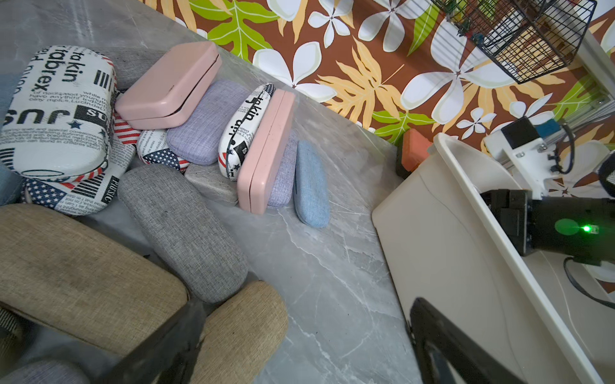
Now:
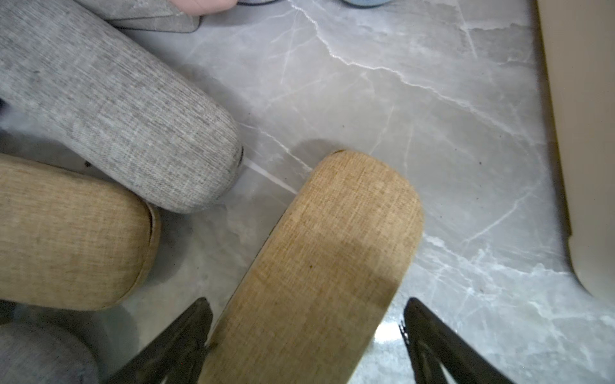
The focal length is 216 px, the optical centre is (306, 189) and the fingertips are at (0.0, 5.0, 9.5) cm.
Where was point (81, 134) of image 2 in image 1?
[178, 248]
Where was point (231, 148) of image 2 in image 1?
[245, 275]
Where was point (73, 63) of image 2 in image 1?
[186, 214]
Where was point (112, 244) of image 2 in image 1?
[171, 312]
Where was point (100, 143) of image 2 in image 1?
[187, 255]
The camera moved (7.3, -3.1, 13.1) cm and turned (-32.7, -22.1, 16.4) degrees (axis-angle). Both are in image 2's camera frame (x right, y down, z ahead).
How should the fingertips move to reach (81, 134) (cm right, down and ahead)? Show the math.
In image 1: (178, 248)
Lens distortion: small
With the camera's turn undone = (178, 248) rotated by (32.7, 22.1, -16.4) degrees = (277, 140)
Disparity in x = 277 − 81 = 196 px
Pixels from centre = 277 − 306 = -29 px
Depth = (focal length × move right − pixels from centre × move ahead) / disparity = (216 × 7.3 − (-29) × 13.1) / 196 = (1576.8 − (-379.9)) / 196 = 1956.7 / 196 = 10.0 cm
Right of the camera ≈ -10.5 cm
Down from the camera ≈ -2.4 cm
Offset = (right, down, depth) − fingertips = (-10.5, -2.4, 10.0) − (0.0, 5.0, 9.5) = (-10.5, -7.4, 0.5) cm
Between the fingers? no
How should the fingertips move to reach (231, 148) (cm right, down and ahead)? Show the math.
In image 1: (245, 275)
Lens distortion: small
With the camera's turn undone = (245, 275) rotated by (32.7, 22.1, -16.4) degrees = (339, 148)
Disparity in x = 339 − 231 = 108 px
Pixels from centre = 339 − 306 = 33 px
Depth = (focal length × move right − pixels from centre × move ahead) / disparity = (216 × 7.3 − 33 × 13.1) / 108 = (1576.8 − 432.3) / 108 = 1144.5 / 108 = 10.6 cm
Right of the camera = (x − centre x) × depth / focal length = (231 − 306) × 10.6 / 216 = -3.7 cm
Down from the camera = (y − centre y) × depth / focal length = (148 − 189) × 10.6 / 216 = -2.0 cm
Offset = (right, down, depth) − fingertips = (-3.7, -2.0, 10.6) − (0.0, 5.0, 9.5) = (-3.7, -7.0, 1.1) cm
Between the fingers? no
